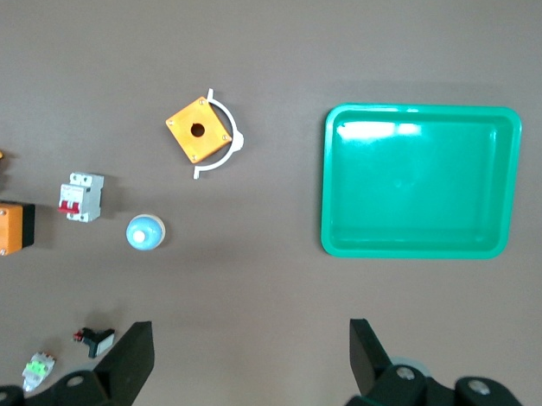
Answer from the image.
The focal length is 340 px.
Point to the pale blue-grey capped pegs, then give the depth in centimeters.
I'd need a view that shows the pale blue-grey capped pegs, and this one doesn't.
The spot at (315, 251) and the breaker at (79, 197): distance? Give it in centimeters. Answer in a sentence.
I get 40.6cm.
